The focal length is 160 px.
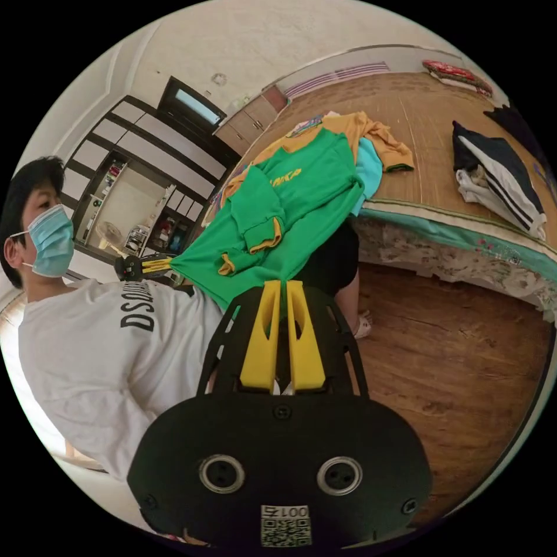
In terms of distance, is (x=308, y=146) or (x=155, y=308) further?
(x=308, y=146)

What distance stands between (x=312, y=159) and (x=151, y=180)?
137.17 inches

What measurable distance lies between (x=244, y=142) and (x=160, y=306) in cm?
261.0

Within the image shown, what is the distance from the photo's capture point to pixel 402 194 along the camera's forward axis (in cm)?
29.8

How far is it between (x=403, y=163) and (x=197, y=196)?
3300 millimetres

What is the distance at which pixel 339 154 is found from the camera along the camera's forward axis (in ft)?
1.26

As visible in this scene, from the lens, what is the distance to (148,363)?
20.2 cm

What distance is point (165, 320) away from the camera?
0.892ft

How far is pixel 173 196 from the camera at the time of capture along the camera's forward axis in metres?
2.39

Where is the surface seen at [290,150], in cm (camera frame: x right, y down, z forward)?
(4.9, -53.5, 56.8)

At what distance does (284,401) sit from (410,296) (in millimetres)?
848

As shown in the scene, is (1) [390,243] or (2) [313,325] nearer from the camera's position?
(2) [313,325]

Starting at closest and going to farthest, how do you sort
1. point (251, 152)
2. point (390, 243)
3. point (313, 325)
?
point (313, 325)
point (390, 243)
point (251, 152)

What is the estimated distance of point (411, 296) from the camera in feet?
2.02

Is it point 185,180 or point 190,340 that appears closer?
point 190,340

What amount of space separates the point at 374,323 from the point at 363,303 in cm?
11.6

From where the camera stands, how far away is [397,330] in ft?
2.00

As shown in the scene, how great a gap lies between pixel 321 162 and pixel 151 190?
350.1cm

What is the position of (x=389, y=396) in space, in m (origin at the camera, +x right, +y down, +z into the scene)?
(0.496, 0.525, 0.517)

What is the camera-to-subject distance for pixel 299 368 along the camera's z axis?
6.2 centimetres

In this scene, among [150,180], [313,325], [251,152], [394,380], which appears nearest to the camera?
[313,325]

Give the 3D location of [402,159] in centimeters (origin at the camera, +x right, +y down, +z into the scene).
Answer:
(33.5, -32.5, 29.6)

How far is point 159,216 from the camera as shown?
2.47m
